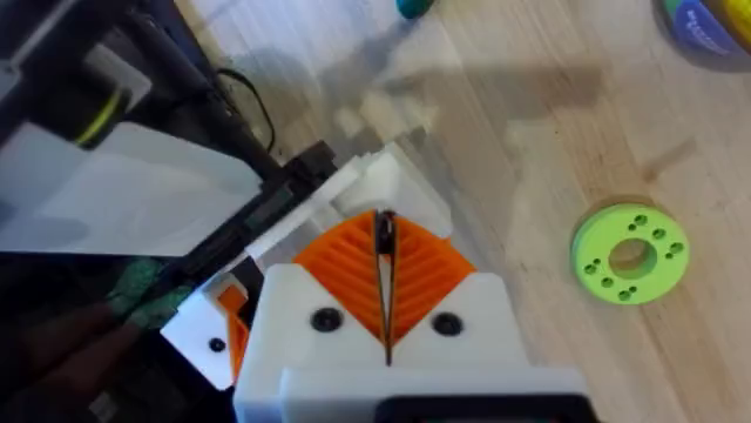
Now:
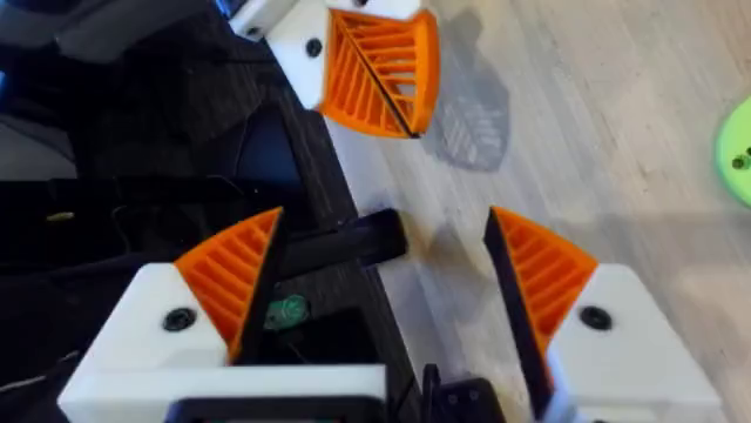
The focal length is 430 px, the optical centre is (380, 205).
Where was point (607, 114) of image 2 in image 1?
[495, 224]
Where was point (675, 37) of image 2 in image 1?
[542, 166]
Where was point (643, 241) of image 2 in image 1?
[525, 316]
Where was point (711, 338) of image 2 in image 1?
hidden
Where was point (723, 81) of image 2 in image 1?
[575, 202]
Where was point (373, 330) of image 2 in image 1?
hidden
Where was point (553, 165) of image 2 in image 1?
hidden
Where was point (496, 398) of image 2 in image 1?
out of view
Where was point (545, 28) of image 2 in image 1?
[440, 151]
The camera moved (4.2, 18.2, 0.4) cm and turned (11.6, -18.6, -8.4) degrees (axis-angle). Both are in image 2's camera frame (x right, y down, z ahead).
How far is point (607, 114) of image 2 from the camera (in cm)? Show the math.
Match in image 1: (495, 224)
Lens distortion: small
Without the rotation = (495, 224) rotated by (-11.6, 18.6, 8.4) degrees = (661, 356)
Disparity in y = 356 - 114 = 242 px
Pixels from centre = 356 - 205 = 151 px
Depth = (focal length * move down - pixels from centre * move ahead) / disparity = (430 * 18.2 - 151 * 0.4) / 242 = (7826 - 60.4) / 242 = 7765.6 / 242 = 32.1 cm
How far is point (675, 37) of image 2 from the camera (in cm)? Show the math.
Match in image 1: (542, 166)
Lens distortion: small
Without the rotation = (542, 166) rotated by (-11.6, 18.6, 8.4) degrees = (732, 296)
Disparity in y = 296 - 37 = 259 px
Pixels from centre = 296 - 205 = 91 px
Depth = (focal length * move down - pixels from centre * move ahead) / disparity = (430 * 18.2 - 91 * 0.4) / 259 = (7826 - 36.4) / 259 = 7789.6 / 259 = 30.1 cm
